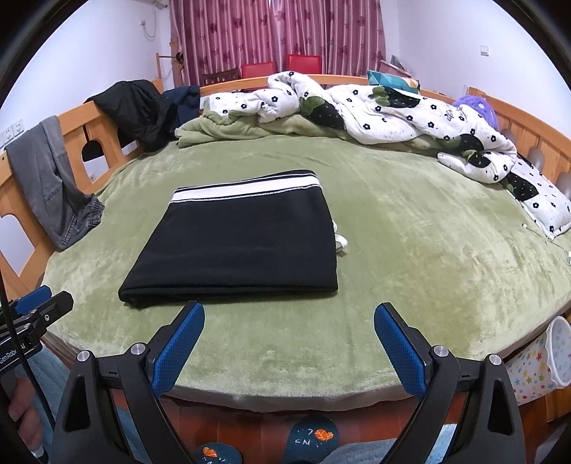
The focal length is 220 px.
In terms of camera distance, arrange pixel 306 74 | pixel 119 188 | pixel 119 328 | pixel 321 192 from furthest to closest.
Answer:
1. pixel 306 74
2. pixel 119 188
3. pixel 321 192
4. pixel 119 328

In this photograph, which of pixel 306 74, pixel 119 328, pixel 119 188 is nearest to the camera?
pixel 119 328

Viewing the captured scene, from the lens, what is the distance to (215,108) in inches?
32.85

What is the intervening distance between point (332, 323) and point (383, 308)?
174 mm

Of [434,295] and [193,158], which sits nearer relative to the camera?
[434,295]

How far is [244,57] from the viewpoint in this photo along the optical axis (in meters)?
1.689

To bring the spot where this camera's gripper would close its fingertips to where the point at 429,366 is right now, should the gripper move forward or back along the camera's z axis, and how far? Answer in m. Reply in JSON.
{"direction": "back", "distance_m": 0.071}

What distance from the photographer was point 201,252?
1.019 ft

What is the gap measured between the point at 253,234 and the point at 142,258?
199 millimetres

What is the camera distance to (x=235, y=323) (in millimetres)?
265

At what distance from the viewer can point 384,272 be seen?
1.034ft

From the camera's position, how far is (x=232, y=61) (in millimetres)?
1707

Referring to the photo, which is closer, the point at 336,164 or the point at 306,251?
the point at 306,251

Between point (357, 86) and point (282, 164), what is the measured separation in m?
0.553

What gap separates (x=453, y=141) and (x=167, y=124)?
128.1 cm

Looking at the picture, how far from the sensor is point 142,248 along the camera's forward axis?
1.230 ft

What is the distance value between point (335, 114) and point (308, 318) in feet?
2.474

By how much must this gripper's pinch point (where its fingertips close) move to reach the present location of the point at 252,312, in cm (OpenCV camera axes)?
(-5.0, 5.4, 14.8)

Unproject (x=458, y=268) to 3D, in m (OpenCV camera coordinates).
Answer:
(0.293, 0.044, 0.297)

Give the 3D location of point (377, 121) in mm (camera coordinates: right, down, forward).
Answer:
(325, -448, 677)

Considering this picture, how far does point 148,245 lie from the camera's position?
1.122ft

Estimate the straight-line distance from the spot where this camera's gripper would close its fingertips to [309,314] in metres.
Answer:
0.156

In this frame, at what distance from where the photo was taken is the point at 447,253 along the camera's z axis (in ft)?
1.073

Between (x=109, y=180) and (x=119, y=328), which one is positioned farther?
(x=109, y=180)

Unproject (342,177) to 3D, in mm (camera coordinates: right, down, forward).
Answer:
(138, -172, 542)

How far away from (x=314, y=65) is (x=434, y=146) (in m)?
1.760

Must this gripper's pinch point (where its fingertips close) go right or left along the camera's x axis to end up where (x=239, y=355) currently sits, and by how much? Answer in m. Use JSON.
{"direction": "left", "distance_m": 0.061}
